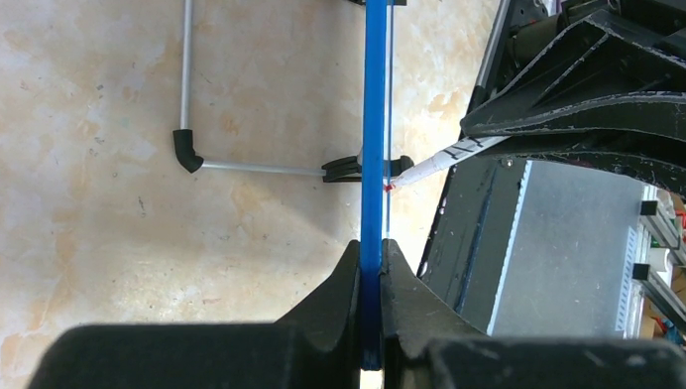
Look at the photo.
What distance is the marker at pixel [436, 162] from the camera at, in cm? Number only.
23.1
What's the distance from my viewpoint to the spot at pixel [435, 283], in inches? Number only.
15.6
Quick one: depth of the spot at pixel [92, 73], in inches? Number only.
9.2
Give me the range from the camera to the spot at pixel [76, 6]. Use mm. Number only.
231
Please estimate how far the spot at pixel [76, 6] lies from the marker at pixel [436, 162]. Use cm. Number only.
20.6
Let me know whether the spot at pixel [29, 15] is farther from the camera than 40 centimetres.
no
